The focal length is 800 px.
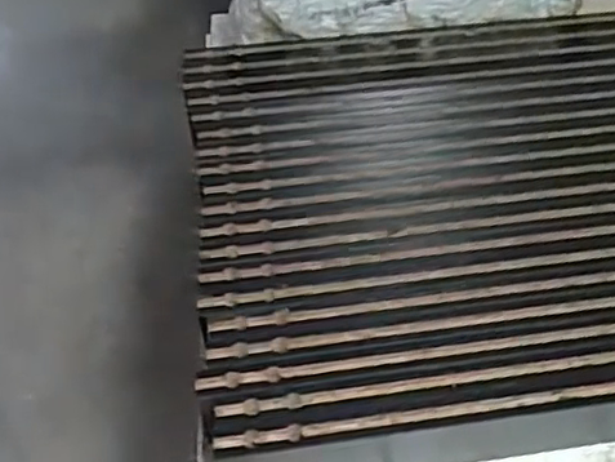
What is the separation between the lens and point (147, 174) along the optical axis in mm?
1701

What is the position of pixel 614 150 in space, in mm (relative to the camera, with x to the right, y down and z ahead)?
(190, -50, 483)

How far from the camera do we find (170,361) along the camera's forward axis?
1524mm

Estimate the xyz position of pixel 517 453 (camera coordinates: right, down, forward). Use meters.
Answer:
(0.109, 0.115, 0.416)

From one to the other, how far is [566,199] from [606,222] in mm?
26

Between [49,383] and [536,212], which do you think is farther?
[49,383]

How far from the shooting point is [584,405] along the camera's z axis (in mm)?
380

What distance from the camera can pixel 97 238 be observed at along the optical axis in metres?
1.694

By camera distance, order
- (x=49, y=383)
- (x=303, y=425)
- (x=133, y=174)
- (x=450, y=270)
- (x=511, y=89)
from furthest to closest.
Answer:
(x=133, y=174)
(x=49, y=383)
(x=511, y=89)
(x=450, y=270)
(x=303, y=425)

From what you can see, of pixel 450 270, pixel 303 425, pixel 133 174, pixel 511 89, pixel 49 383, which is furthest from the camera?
pixel 133 174

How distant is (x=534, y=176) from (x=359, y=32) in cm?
17.1

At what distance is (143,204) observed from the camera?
1683mm

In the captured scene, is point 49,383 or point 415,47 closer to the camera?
point 415,47

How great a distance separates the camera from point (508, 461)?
1.362 ft

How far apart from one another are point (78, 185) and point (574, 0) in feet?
4.663

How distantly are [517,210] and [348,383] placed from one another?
148mm

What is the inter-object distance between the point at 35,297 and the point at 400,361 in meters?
1.357

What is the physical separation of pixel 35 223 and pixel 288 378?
4.830ft

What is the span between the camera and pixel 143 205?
1.682 metres

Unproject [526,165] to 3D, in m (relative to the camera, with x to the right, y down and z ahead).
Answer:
(0.133, -0.039, 0.475)

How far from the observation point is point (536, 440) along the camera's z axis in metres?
0.411

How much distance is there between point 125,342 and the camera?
5.100ft
